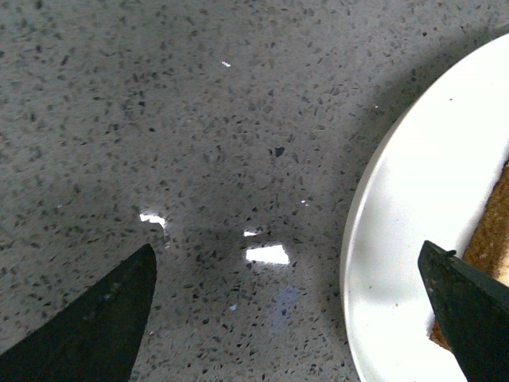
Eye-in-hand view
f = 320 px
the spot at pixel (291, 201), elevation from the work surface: 0.0 centimetres
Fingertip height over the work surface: 1.8 centimetres
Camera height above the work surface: 11.4 centimetres
